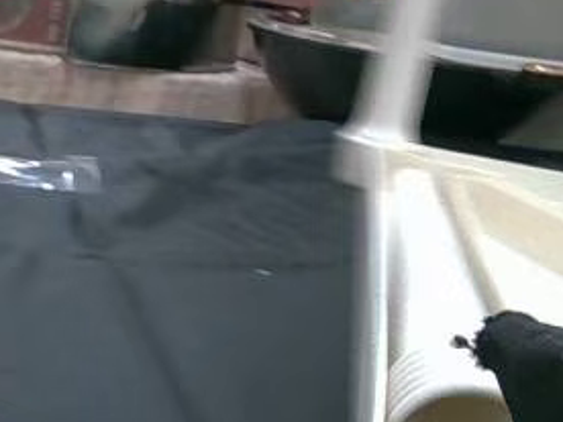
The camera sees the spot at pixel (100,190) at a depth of 48.4 cm.
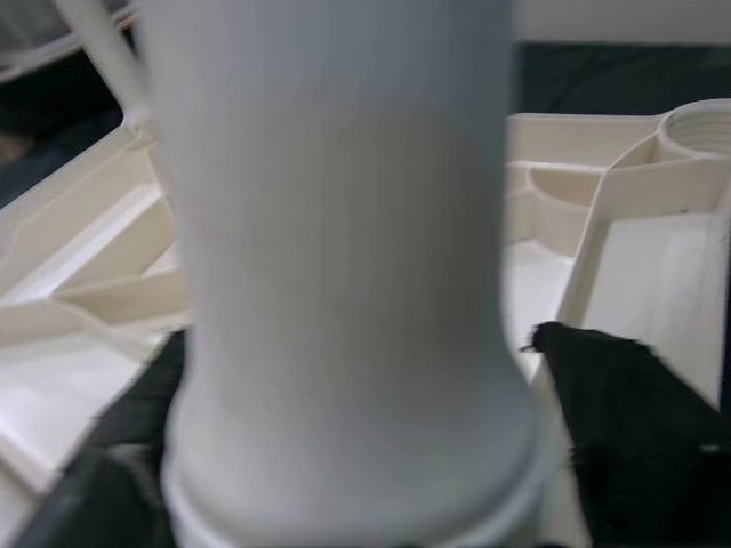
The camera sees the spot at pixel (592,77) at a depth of 35.6 cm.
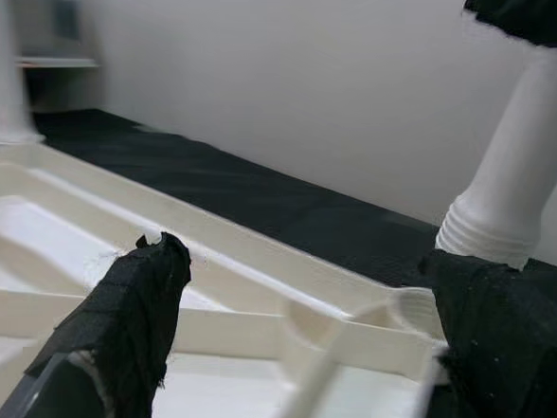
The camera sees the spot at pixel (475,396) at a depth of 7.6 cm.
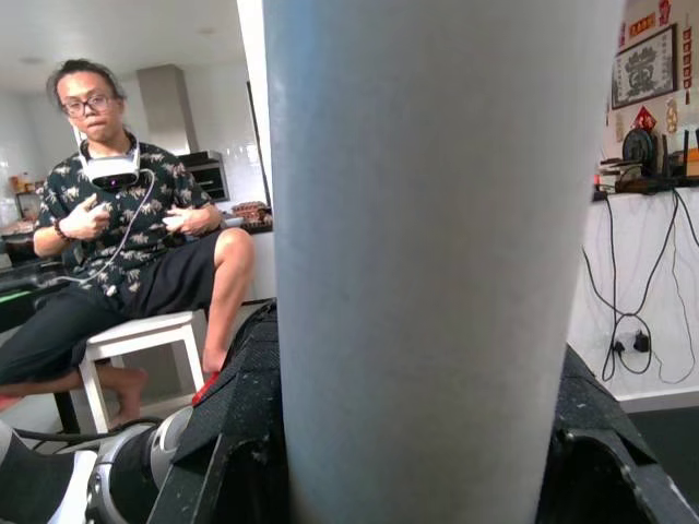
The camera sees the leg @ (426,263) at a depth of 5.0 cm.
